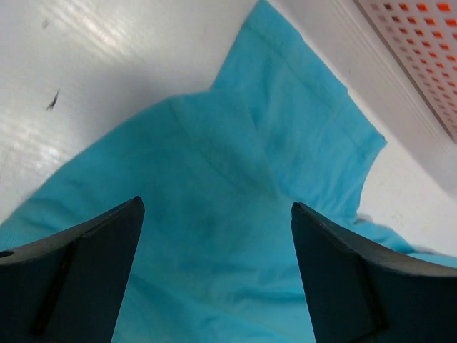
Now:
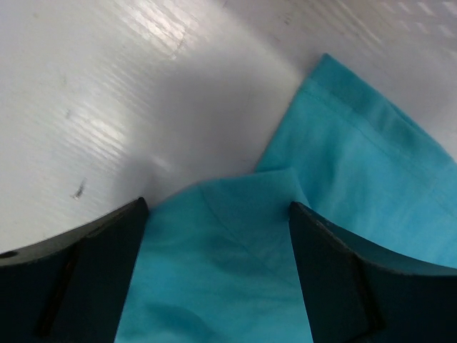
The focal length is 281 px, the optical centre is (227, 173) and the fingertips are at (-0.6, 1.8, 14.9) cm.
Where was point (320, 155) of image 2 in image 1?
[259, 80]
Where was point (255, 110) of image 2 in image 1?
[210, 39]
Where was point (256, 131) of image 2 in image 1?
[211, 57]
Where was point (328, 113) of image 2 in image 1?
[264, 47]
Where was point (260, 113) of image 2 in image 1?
[214, 42]
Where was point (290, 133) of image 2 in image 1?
[237, 60]
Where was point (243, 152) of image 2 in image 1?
[201, 73]
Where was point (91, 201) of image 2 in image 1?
[65, 114]
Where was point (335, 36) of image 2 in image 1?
out of view
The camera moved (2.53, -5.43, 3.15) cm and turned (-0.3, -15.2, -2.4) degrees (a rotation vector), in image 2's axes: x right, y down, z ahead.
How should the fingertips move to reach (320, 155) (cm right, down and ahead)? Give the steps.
Match in image 1: (259, 80)
Lens distortion: small
Without the rotation = (259, 80) rotated by (0.3, 15.2, 2.4) degrees = (343, 75)
Disparity in y = 75 − 155 = -80 px
Pixels from centre = 75 − 173 = -98 px
Depth = (focal length × move down − pixels from centre × move ahead) ÷ disparity = (281 × (-5.43) − (-98) × 3.15) ÷ (-80) = (-1525.83 − (-308.7)) ÷ (-80) = -1217.13 ÷ (-80) = 15.2 cm
Right of the camera = (x − centre x) × depth ÷ focal length = (320 − 227) × 15.2 ÷ 281 = 5.0 cm
Down from the camera = (y − centre y) × depth ÷ focal length = (155 − 173) × 15.2 ÷ 281 = -1.0 cm
From the fingertips = (right, down, depth) − fingertips = (5.0, -1.0, 15.2) − (-0.6, 1.8, 14.9) = (5.6, -2.8, 0.3) cm
Between the fingers? no
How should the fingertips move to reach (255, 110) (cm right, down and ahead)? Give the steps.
Match in image 1: (210, 39)
Lens distortion: small
Without the rotation = (210, 39) rotated by (0.3, 15.2, 2.4) degrees = (291, 35)
Disparity in y = 35 − 110 = -75 px
Pixels from centre = 35 − 173 = -138 px
Depth = (focal length × move down − pixels from centre × move ahead) ÷ disparity = (281 × (-5.43) − (-138) × 3.15) ÷ (-75) = (-1525.83 − (-434.7)) ÷ (-75) = -1091.13 ÷ (-75) = 14.5 cm
Right of the camera = (x − centre x) × depth ÷ focal length = (255 − 227) × 14.5 ÷ 281 = 1.4 cm
Down from the camera = (y − centre y) × depth ÷ focal length = (110 − 173) × 14.5 ÷ 281 = -3.3 cm
From the fingertips = (right, down, depth) − fingertips = (1.4, -3.3, 14.5) − (-0.6, 1.8, 14.9) = (2.0, -5.1, -0.4) cm
Between the fingers? no
